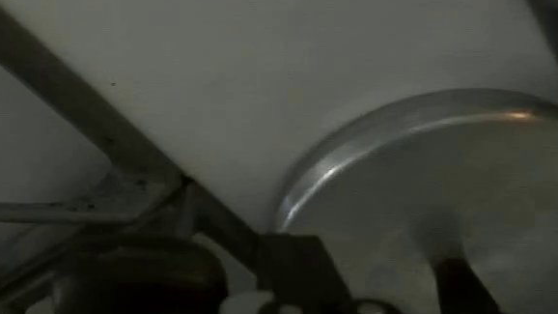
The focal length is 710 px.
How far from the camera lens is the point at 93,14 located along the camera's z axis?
0.832 feet

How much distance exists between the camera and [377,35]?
0.897 ft

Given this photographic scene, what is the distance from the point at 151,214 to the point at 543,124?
0.16 metres

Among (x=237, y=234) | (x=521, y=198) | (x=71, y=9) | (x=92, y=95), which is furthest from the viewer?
(x=237, y=234)

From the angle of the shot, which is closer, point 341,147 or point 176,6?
point 176,6

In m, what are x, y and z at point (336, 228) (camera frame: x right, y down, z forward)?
(0.023, 0.030, 0.303)

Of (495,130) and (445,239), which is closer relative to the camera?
(495,130)

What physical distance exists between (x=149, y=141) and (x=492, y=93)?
0.14 m

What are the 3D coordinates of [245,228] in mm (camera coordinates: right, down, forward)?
(-16, 34, 337)

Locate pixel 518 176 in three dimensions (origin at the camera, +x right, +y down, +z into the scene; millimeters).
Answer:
(92, 8, 294)

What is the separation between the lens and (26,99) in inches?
11.15

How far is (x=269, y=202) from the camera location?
1.070ft

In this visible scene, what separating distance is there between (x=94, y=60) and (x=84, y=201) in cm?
5.9

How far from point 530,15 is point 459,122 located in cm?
4.4

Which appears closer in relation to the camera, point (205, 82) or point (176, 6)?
point (176, 6)

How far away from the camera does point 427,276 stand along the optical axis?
321mm

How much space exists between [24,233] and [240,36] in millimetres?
145

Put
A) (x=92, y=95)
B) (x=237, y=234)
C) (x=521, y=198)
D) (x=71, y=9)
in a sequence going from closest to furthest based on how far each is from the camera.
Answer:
(x=71, y=9) → (x=92, y=95) → (x=521, y=198) → (x=237, y=234)

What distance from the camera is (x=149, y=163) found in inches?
11.66

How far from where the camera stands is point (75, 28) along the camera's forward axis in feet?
0.84

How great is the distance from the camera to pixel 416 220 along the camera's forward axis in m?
0.30

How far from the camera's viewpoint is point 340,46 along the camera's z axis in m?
0.28

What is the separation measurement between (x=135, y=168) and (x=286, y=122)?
6.6cm
